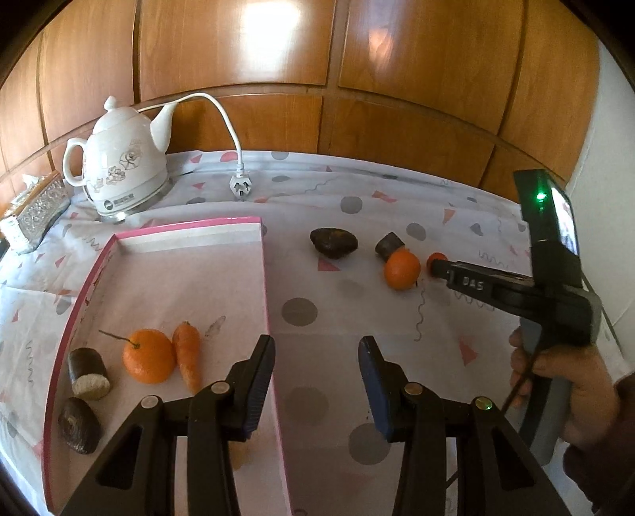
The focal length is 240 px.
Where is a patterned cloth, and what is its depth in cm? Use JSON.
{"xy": [448, 341], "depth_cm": 20.1}
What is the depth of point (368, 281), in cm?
24.2
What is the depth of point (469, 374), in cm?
17.6
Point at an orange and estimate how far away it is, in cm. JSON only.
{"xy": [402, 269], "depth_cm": 22.2}
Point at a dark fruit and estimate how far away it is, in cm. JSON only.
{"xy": [333, 242], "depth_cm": 24.2}
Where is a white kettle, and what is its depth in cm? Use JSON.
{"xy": [124, 171], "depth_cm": 24.2}
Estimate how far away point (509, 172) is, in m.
0.42
